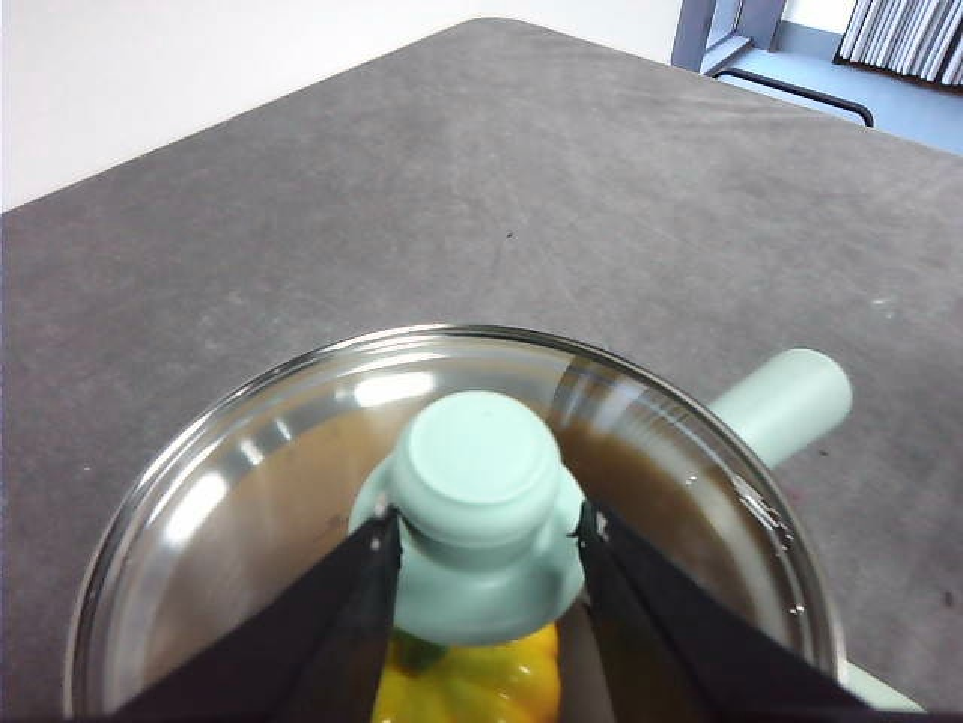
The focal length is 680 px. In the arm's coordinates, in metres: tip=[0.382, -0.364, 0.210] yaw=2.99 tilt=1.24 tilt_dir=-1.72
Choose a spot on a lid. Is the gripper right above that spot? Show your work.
Lid: at (256, 482)
Spot straight below the gripper: (498, 526)
Gap right in the picture ~ -0.063 m
Gap up in the picture ~ 0.041 m
Picture right, in the arm's axes = (cos(yaw), sin(yaw)) = (cos(2.99), sin(2.99)) = (-0.989, 0.151)
Picture up, in the arm's axes = (-sin(yaw), cos(yaw)) = (-0.151, -0.989)
Move = gap right * picture right + gap up * picture up = -0.063 * (-0.989, 0.151) + 0.041 * (-0.151, -0.989) = (0.056, -0.050) m
Target = tip + move = (0.382, -0.364) + (0.056, -0.050) = (0.438, -0.414) m
Length of the move = sqrt(0.056**2 + (-0.050)**2) = 0.075 m
Lined up (within 0.02 m)? 0.075 >= 0.02, so no
